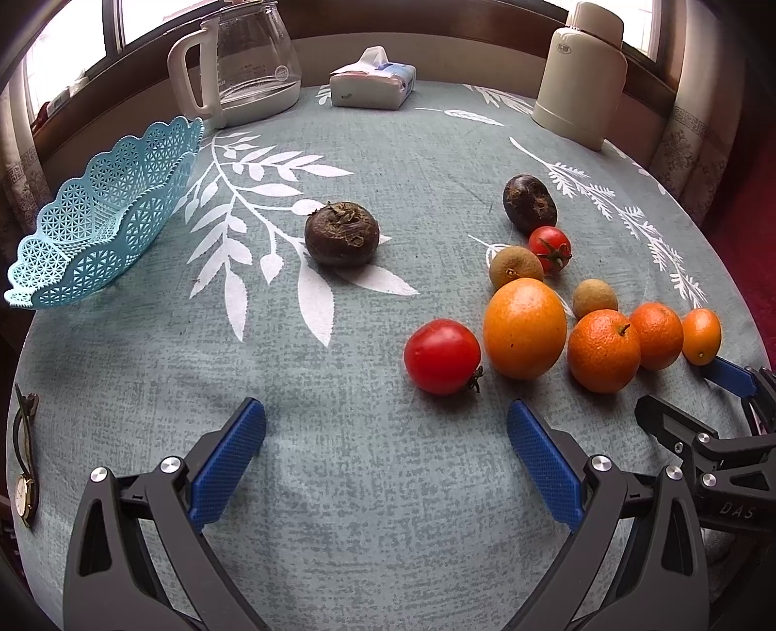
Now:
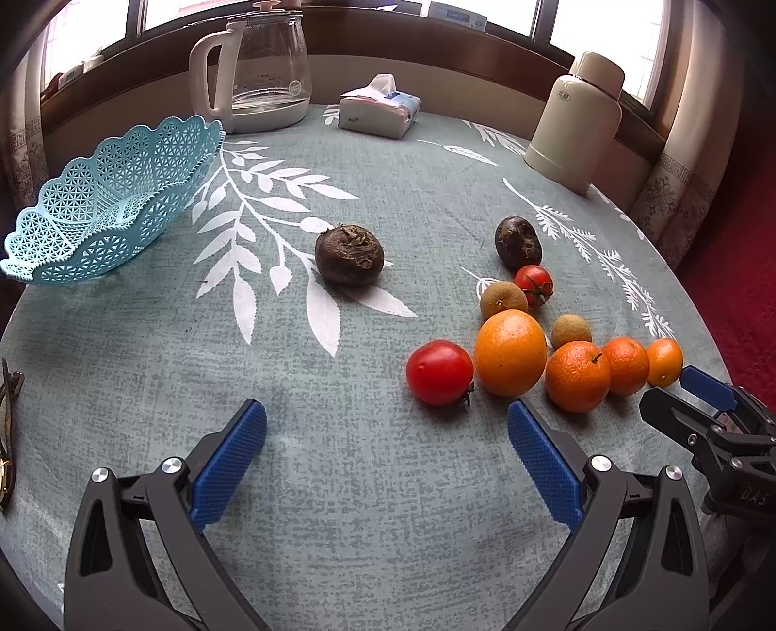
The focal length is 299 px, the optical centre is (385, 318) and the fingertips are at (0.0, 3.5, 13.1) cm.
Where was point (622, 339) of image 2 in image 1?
[652, 304]
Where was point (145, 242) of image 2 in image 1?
[136, 250]
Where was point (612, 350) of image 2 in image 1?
[642, 319]
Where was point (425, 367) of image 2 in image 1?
[422, 353]
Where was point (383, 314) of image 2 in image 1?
[382, 294]
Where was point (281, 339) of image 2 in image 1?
[272, 332]
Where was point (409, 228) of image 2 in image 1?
[409, 198]
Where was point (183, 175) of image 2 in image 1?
[165, 178]
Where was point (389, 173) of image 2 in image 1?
[387, 144]
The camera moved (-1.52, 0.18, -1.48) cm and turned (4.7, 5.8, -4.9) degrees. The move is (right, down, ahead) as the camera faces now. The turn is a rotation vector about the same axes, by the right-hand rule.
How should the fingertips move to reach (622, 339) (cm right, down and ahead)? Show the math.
In image 1: (652, 304)
Lens distortion: too large to triangulate
Depth ~ 14.3 cm
Right of the camera ~ 14.9 cm
Down from the camera ~ 1.3 cm
Offset = (right, down, depth) - fingertips = (14.9, 1.3, 14.3) - (0.0, 3.5, 13.1) = (14.9, -2.2, 1.2) cm
Would the fingertips close on that exact spot? no
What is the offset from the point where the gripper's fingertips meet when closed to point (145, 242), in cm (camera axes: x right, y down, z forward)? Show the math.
In image 1: (136, 250)
Lens distortion: too large to triangulate
Depth ~ 13.6 cm
Right of the camera ~ -14.9 cm
Down from the camera ~ -4.7 cm
Offset = (right, down, depth) - fingertips = (-14.9, -4.7, 13.6) - (0.0, 3.5, 13.1) = (-14.9, -8.2, 0.5) cm
Would the fingertips close on that exact spot? no
